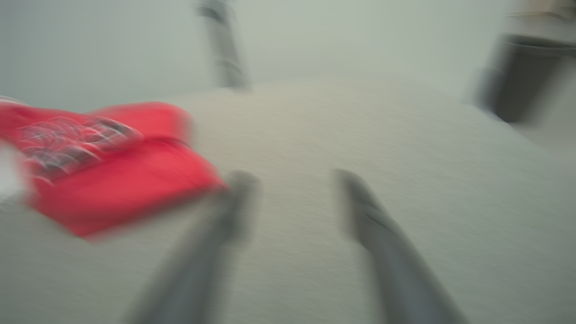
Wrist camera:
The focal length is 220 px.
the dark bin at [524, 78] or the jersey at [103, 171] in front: jersey
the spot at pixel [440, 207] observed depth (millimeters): 206
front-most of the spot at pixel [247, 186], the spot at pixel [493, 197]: spot at pixel [247, 186]
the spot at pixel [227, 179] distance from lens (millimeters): 245
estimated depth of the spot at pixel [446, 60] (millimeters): 823
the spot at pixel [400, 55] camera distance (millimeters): 805
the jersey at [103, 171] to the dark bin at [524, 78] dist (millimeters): 1298
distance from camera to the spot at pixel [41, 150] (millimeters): 225
